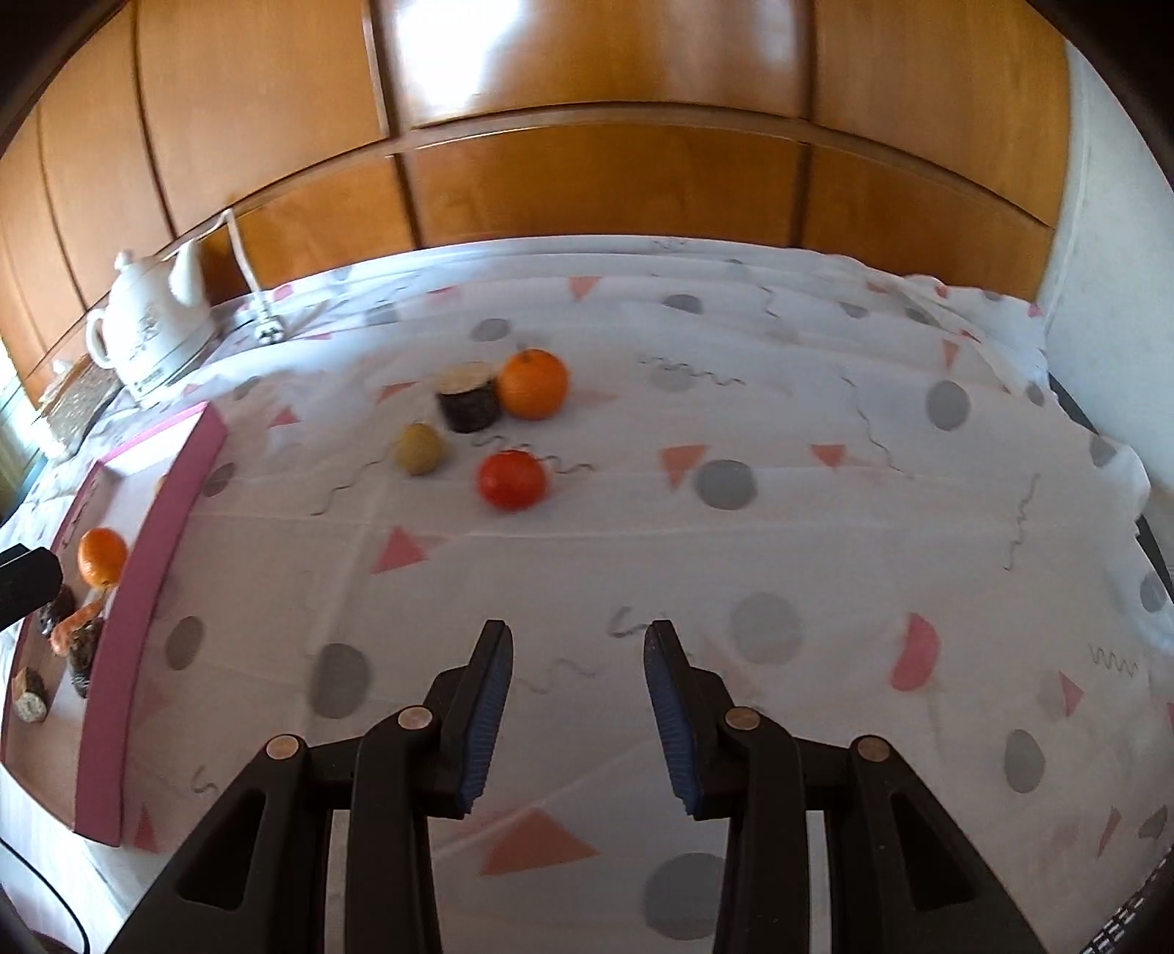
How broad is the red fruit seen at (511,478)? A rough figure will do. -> 1 inch
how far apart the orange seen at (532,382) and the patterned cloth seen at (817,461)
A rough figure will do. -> 6 inches
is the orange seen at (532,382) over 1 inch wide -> Yes
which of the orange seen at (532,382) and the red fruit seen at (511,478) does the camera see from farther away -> The orange
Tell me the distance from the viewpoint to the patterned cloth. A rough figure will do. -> 8 inches
